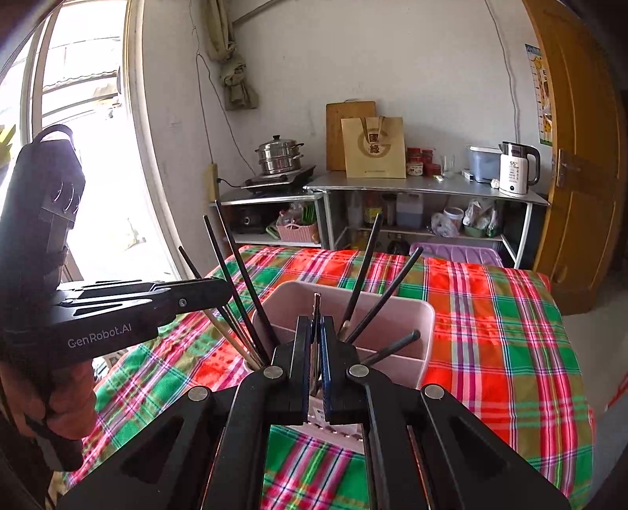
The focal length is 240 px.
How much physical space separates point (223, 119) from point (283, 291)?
1.541 metres

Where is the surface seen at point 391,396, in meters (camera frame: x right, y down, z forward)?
(0.025, 0.042, 0.066)

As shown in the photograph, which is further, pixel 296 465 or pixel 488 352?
pixel 488 352

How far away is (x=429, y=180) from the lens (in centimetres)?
104.2

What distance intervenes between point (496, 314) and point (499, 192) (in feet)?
2.719

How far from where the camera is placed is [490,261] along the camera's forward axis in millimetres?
1017

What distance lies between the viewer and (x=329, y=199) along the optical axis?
3.793ft

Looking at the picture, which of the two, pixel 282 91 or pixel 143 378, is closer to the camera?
pixel 143 378

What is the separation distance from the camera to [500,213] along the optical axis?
107.6cm

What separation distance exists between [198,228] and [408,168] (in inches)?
49.03

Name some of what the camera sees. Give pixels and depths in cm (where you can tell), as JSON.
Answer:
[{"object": "thin metal utensil", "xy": [316, 304]}, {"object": "pink divided utensil holder", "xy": [415, 314], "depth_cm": 19.0}, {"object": "window", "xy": [82, 155]}]

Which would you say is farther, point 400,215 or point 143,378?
point 400,215

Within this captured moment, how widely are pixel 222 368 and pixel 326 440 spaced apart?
0.595 feet

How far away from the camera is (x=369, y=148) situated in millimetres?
1080

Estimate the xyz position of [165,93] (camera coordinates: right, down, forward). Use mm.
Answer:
(-805, -927, 889)

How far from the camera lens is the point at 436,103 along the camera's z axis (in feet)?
3.346

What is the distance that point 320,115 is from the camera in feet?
4.336

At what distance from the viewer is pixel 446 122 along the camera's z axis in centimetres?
105.6
